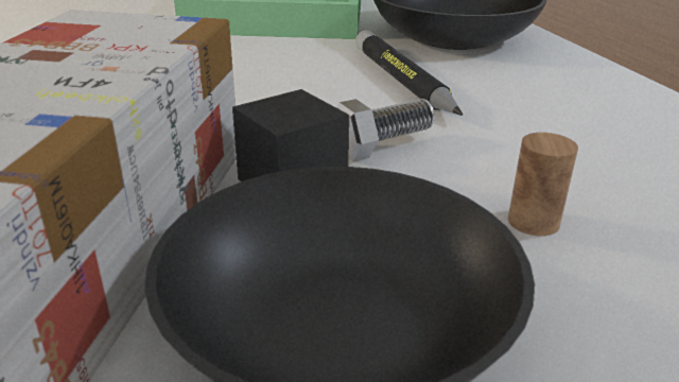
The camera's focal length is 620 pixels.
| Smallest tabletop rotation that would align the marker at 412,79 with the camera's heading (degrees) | 21° |
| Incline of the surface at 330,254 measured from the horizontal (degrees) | 23° |
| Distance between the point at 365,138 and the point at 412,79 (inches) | 3.6 inches |
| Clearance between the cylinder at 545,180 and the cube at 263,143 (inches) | 2.7 inches |
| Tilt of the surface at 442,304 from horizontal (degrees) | 24° |
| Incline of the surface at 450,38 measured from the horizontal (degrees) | 44° |
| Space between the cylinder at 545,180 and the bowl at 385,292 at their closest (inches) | 1.3 inches |
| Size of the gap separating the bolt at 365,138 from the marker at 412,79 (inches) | 0.9 inches |
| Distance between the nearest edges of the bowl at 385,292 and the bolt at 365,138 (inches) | 2.0 inches |
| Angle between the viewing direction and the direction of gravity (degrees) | 59° |
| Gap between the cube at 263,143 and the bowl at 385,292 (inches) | 0.5 inches |
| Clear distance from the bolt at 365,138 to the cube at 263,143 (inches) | 0.6 inches |
